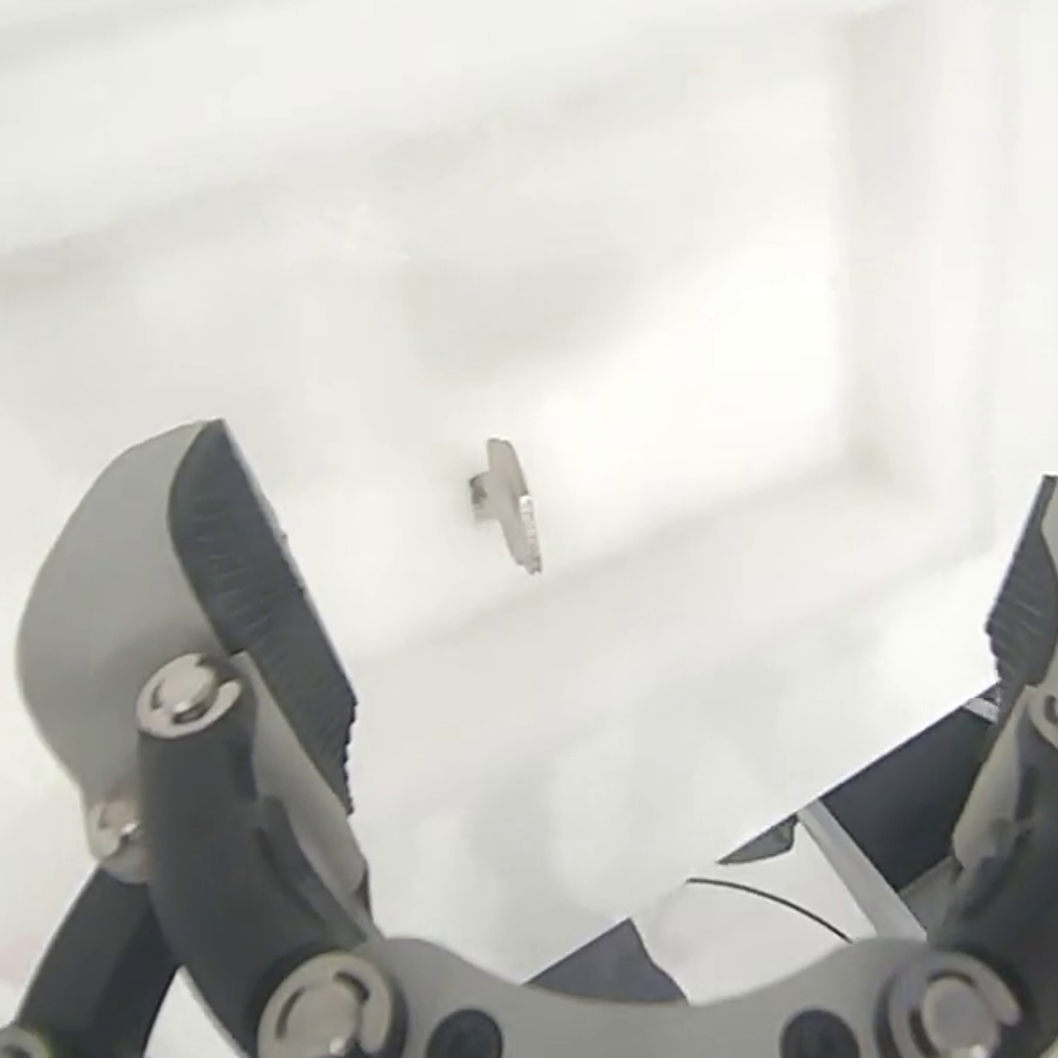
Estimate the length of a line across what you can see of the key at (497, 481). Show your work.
Actual span ≈ 2.9 cm
Edges: (489, 440), (513, 558)
Span in pixels = sqrt((513 - 489)^2 + (558 - 440)^2) = 120 px
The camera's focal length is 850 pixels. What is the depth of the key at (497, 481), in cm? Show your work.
Depth = focal length * actual span / span in pixels = 850 * 2.9 / 120 = 20.5 cm
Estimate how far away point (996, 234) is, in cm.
24.3
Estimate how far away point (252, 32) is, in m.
0.143
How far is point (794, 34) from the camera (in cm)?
18.5
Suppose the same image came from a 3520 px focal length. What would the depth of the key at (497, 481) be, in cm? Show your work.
Depth = focal length * actual span / span in pixels = 3520 * 2.9 / 120 = 85.1 cm
